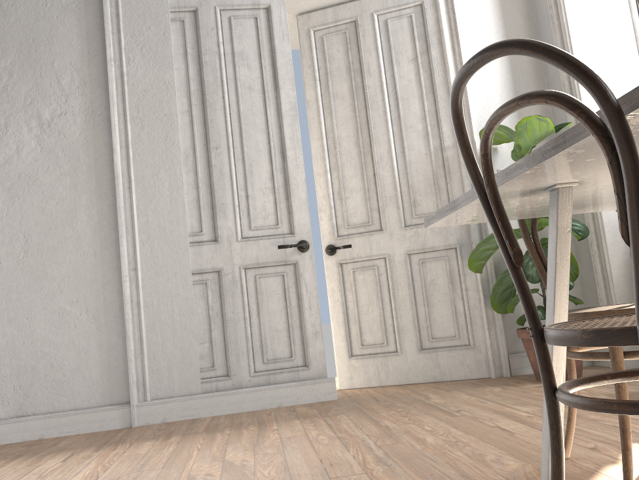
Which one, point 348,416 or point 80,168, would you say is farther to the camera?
point 80,168

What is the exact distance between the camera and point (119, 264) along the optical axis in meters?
3.61

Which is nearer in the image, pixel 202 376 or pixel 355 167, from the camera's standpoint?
pixel 202 376

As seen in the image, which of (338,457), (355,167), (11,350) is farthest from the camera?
(355,167)

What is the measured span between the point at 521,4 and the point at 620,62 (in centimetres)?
84

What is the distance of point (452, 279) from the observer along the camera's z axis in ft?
12.9

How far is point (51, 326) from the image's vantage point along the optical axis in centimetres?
351

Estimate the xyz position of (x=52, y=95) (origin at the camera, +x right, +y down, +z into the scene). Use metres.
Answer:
(-1.70, -0.92, 3.72)

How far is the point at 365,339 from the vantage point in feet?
13.4

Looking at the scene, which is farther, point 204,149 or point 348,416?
point 204,149

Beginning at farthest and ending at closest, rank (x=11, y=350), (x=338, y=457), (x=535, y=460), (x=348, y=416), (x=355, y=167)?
(x=355, y=167), (x=11, y=350), (x=348, y=416), (x=338, y=457), (x=535, y=460)

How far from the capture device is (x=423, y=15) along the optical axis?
4.18 meters

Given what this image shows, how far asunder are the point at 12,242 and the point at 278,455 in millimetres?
2294

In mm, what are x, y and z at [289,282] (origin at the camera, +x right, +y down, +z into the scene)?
(-193, 274, 3760)

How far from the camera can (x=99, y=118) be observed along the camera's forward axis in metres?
3.73

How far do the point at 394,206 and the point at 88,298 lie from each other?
2096mm

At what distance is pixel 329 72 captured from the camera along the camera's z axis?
4.34 m

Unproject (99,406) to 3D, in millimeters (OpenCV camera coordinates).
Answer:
(-1319, 994, 3480)

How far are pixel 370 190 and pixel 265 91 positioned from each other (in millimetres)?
1002

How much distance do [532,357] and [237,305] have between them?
1.82 metres

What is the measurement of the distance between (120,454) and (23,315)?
1.32 meters

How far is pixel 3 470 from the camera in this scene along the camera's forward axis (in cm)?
261

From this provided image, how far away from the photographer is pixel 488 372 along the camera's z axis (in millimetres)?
3801
